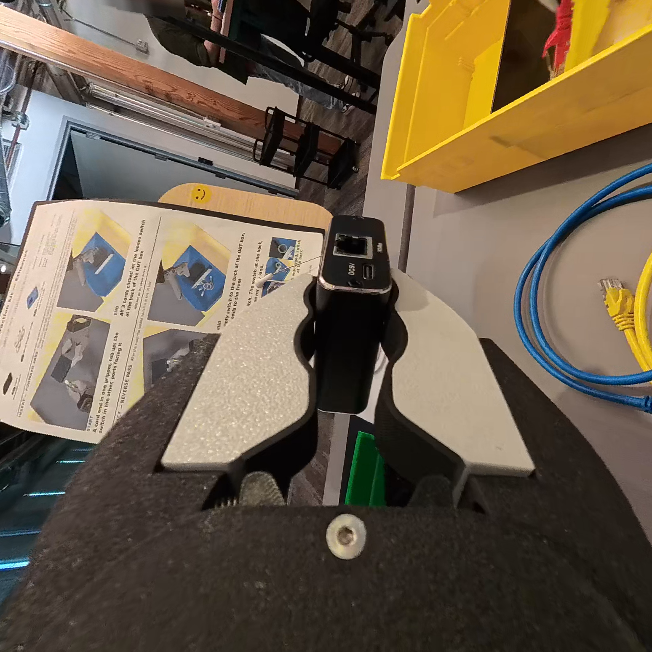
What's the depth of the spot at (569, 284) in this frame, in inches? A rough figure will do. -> It's 11in away.
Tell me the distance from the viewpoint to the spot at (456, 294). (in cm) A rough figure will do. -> It's roughly 39cm from the lens.
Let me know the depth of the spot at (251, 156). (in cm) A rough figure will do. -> Close to 431cm.
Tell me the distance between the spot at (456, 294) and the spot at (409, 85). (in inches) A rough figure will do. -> Straight line: 10in.
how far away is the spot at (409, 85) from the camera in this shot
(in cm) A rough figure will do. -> Estimated at 39cm.
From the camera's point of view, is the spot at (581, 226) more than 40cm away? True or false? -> false
